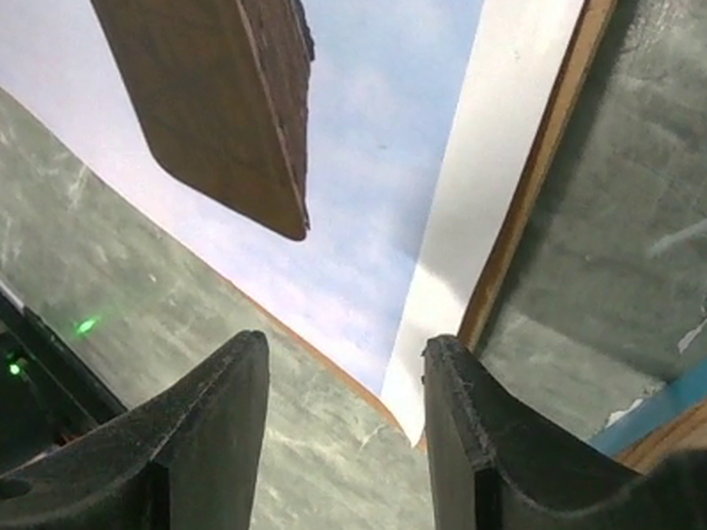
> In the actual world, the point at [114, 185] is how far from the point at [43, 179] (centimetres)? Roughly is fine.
I get 6cm.
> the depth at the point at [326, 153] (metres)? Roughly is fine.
About 0.17m.
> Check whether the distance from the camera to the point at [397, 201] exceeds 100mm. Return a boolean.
true
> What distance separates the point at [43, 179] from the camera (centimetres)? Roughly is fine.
Roughly 30cm from the viewpoint.
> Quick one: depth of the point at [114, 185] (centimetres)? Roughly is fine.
It's about 25cm away.
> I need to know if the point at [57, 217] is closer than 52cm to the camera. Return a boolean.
true
